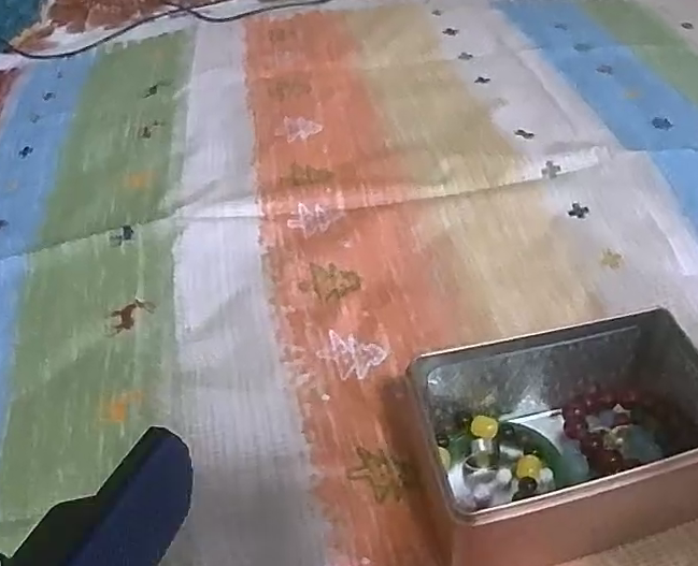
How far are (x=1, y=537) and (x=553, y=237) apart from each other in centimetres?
40.1

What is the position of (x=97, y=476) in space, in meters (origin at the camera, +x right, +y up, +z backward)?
(-0.138, -0.103, -0.329)

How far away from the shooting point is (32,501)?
31.7cm

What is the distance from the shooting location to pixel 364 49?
680mm

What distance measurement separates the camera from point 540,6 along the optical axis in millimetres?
764

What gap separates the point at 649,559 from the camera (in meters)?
0.270

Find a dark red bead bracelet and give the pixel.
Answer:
(604, 412)

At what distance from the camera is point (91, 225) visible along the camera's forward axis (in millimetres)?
492

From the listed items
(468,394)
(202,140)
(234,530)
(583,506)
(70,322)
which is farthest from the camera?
(202,140)

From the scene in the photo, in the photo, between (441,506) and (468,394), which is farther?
(468,394)

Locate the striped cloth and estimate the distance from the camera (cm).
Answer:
(68,276), 45.0 cm

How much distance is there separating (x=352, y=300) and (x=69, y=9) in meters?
0.706

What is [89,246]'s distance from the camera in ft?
1.543

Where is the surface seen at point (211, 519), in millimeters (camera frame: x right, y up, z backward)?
(-70, -116, -307)

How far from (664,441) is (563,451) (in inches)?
2.16

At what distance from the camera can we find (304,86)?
24.61 inches

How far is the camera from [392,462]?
329 mm

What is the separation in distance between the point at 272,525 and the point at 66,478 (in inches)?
4.78

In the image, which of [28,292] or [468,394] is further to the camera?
[28,292]
